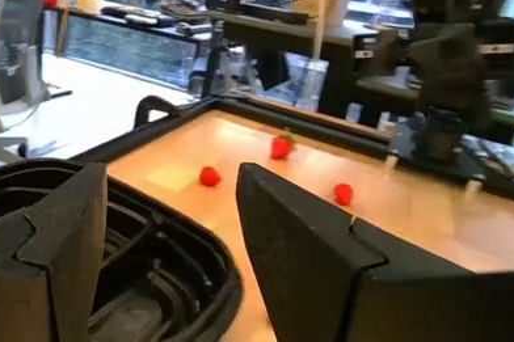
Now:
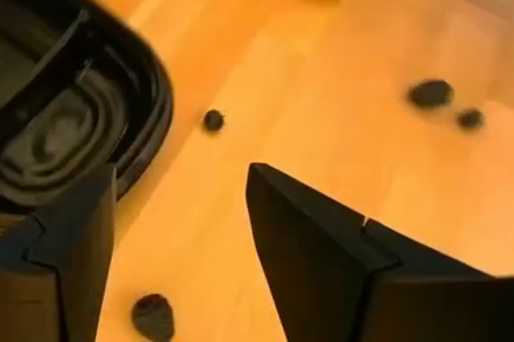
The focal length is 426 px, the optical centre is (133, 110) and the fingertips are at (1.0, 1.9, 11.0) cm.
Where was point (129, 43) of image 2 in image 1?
[199, 236]
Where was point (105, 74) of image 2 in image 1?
[173, 271]
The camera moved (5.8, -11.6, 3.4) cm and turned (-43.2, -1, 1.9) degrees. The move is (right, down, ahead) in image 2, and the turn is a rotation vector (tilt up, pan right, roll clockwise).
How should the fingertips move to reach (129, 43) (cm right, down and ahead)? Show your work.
Match in image 1: (199, 236)
Lens distortion: small
Without the rotation = (199, 236) rotated by (43.2, 1, -1.9) degrees = (211, -107)
Disparity in y = -107 - 43 = -150 px
Pixels from centre = -107 - 110 = -217 px
Depth = (focal length * move down - pixels from centre * move ahead) / disparity = (426 * (-11.6) - (-217) * 3.4) / (-150) = (-4941.6 - (-737.8)) / (-150) = -4203.8 / (-150) = 28.0 cm
Right of the camera = (x - centre x) * depth / focal length = (129 - 133) * 28.0 / 426 = -0.3 cm
Down from the camera = (y - centre y) * depth / focal length = (43 - 110) * 28.0 / 426 = -4.4 cm
From the fingertips = (right, down, depth) - fingertips = (-0.3, -4.4, 28.0) - (1.0, 1.9, 11.0) = (-1.3, -6.3, 17.0) cm
Between the fingers? no
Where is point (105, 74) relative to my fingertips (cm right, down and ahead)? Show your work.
Match in image 1: (173, 271)
Lens distortion: small
Without the rotation = (173, 271) rotated by (43.2, 1, -1.9) degrees = (181, -68)
Disparity in y = -68 - 74 = -142 px
Pixels from centre = -68 - 110 = -178 px
Depth = (focal length * move down - pixels from centre * move ahead) / disparity = (426 * (-11.6) - (-178) * 3.4) / (-142) = (-4941.6 - (-605.2)) / (-142) = -4336.4 / (-142) = 30.5 cm
Right of the camera = (x - centre x) * depth / focal length = (105 - 133) * 30.5 / 426 = -2.0 cm
Down from the camera = (y - centre y) * depth / focal length = (74 - 110) * 30.5 / 426 = -2.6 cm
From the fingertips = (right, down, depth) - fingertips = (-2.0, -2.6, 30.5) - (1.0, 1.9, 11.0) = (-3.0, -4.5, 19.5) cm
Between the fingers? no
